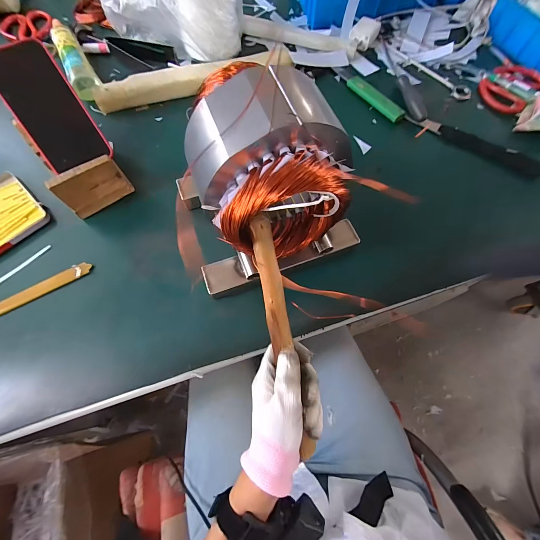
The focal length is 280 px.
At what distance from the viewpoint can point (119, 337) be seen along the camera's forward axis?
0.34 meters

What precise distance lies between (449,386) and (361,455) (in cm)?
74.6

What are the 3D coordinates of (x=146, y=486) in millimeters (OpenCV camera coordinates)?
(-205, 359, 464)

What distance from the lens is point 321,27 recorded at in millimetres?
546

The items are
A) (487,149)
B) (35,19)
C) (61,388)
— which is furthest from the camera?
(35,19)

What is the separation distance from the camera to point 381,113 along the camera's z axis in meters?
0.46

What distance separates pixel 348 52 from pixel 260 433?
0.62 meters

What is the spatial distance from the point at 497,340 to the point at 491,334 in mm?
28

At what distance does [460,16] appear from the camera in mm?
527

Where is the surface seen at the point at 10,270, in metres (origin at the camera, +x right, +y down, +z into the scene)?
(-0.333, 0.001, 0.360)

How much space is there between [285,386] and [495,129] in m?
0.53

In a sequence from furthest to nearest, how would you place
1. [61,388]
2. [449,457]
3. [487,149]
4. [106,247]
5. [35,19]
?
[449,457], [35,19], [487,149], [106,247], [61,388]

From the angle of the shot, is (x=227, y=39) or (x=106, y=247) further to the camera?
(x=227, y=39)

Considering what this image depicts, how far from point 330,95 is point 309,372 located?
1.497ft

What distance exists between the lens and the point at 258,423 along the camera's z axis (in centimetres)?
26.7

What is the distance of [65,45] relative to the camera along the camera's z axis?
18.91 inches

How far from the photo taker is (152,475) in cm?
47.3

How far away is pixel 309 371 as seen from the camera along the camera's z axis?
0.29 meters

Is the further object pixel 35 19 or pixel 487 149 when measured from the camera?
pixel 35 19

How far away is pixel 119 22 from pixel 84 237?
1.320ft

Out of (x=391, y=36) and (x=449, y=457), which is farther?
(x=449, y=457)

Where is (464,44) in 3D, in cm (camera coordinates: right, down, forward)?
(35.7, -41.4, 51.5)

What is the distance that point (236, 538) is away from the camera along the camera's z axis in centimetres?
24.5
